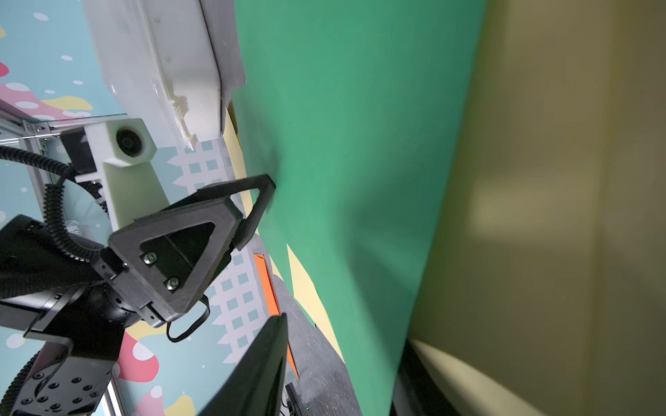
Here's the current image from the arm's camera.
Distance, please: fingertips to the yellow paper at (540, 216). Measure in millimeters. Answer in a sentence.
Measured from the fingertips, the yellow paper at (540, 216) is 81 millimeters away.

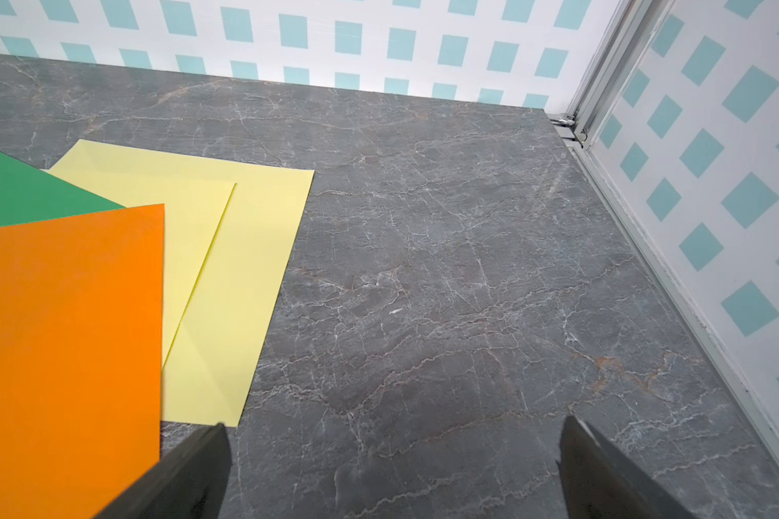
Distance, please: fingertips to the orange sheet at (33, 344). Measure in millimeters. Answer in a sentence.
Measured from the fingertips, the orange sheet at (33, 344) is 200 millimeters away.

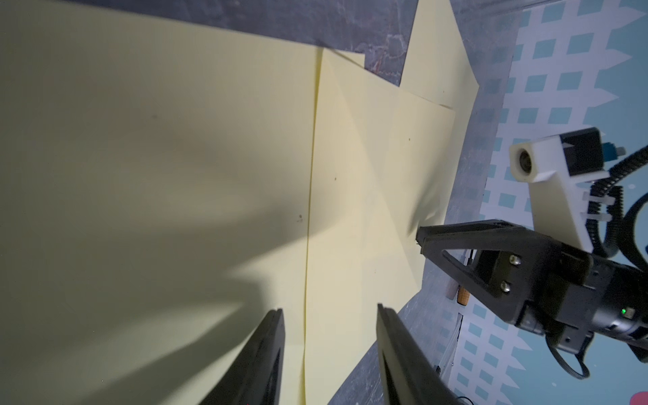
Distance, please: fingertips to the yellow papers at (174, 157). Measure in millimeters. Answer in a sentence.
Measured from the fingertips, the yellow papers at (174, 157) is 81 millimeters away.

